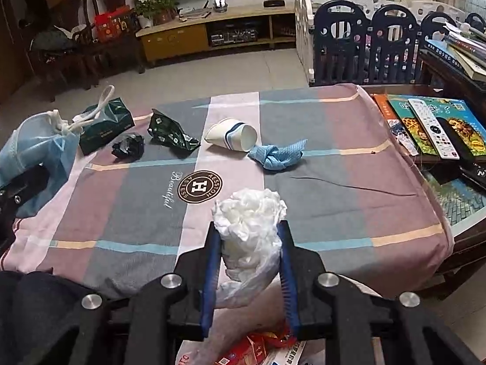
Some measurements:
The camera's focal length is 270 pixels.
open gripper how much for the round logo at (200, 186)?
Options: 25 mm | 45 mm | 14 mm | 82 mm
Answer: 82 mm
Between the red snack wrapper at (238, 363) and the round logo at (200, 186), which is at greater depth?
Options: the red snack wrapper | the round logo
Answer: the round logo
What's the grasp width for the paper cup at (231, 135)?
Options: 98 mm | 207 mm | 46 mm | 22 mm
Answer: 98 mm
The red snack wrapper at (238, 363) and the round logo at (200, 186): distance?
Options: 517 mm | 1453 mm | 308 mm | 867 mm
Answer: 308 mm
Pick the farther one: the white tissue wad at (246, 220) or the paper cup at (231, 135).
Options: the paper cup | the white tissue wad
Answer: the paper cup
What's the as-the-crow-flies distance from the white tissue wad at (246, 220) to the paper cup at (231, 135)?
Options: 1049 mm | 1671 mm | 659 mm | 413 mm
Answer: 413 mm
